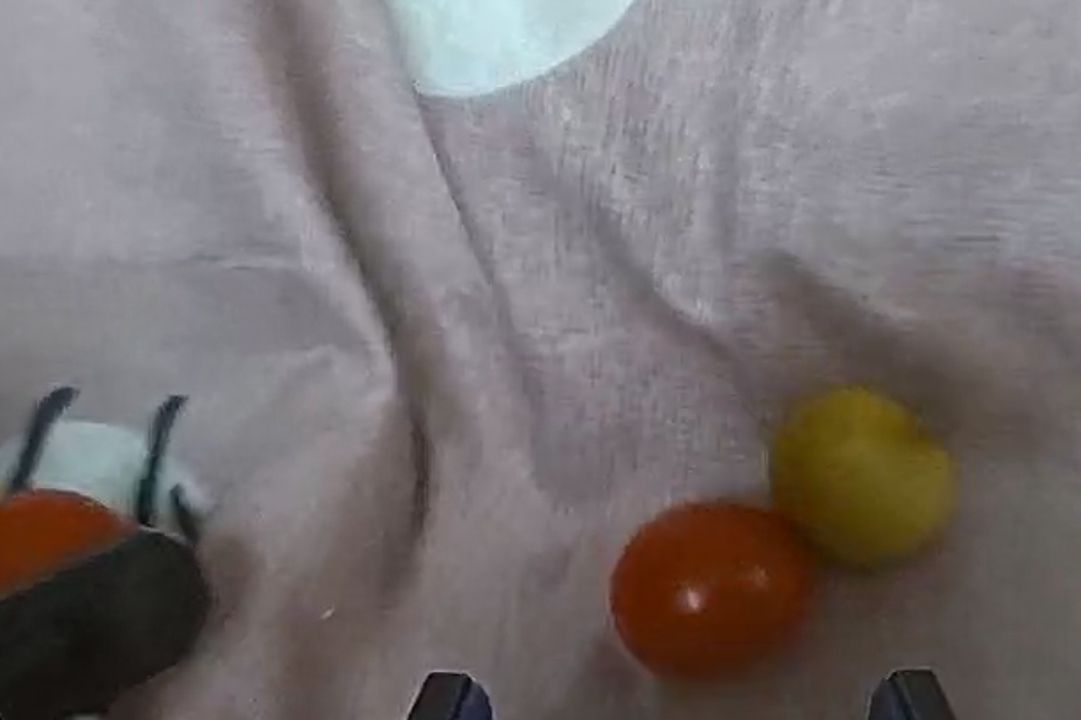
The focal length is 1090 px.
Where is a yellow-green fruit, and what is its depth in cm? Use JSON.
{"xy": [860, 478], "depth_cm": 15.3}
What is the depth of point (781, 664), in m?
0.159
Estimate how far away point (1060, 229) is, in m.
0.149
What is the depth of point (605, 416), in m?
0.179
